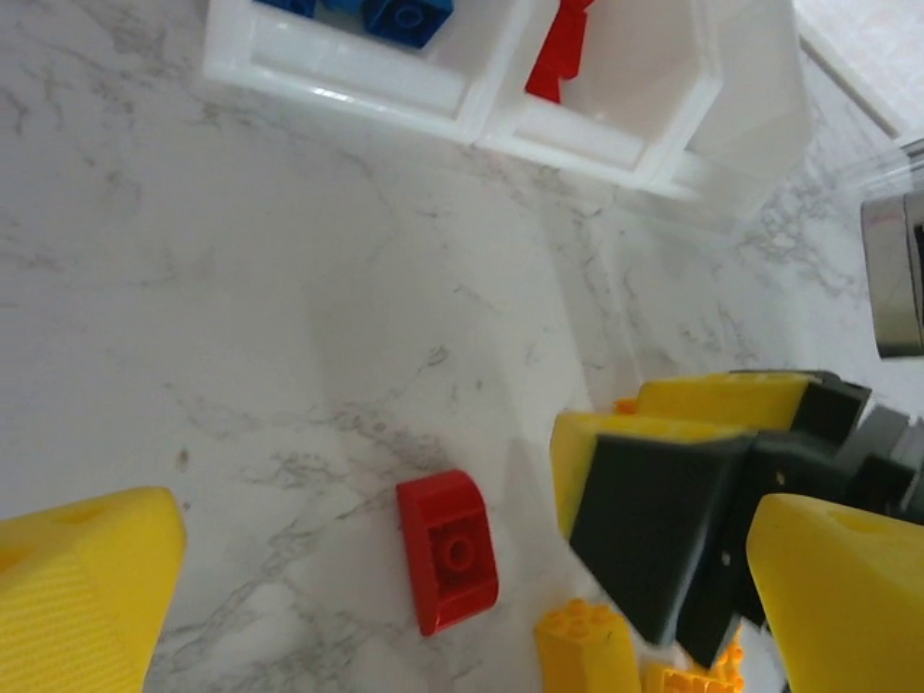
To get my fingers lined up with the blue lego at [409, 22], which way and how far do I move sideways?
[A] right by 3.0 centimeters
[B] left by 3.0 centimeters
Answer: B
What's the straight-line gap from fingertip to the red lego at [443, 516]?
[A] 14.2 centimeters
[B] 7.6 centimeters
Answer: A
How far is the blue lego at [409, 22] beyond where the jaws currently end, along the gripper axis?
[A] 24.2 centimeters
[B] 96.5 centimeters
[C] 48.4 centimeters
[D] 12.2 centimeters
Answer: A
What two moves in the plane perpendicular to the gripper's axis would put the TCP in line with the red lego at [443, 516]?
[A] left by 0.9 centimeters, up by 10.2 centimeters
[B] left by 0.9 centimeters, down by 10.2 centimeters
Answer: B
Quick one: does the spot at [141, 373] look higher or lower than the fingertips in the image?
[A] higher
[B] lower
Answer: A
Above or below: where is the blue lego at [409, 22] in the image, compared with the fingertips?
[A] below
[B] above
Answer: B
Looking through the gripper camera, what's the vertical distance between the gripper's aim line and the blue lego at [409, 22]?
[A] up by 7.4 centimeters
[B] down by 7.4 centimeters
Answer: A
